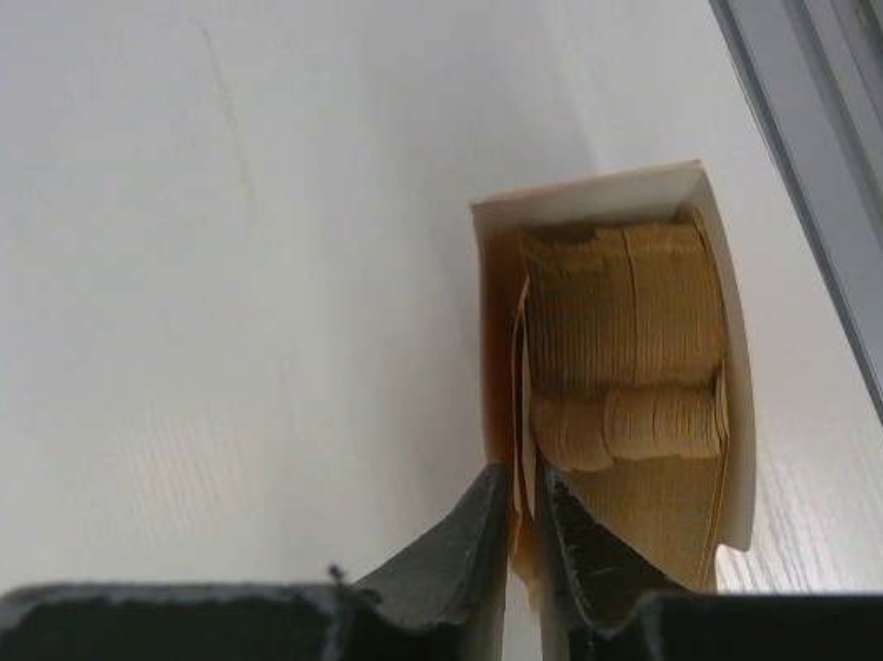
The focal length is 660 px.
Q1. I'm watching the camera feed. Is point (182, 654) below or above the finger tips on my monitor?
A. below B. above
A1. A.

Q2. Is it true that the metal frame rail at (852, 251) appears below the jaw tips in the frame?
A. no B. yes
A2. A.

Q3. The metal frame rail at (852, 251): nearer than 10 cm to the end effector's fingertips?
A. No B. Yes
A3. A.

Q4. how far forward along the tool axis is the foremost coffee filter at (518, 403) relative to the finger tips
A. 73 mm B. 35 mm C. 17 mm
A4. C.

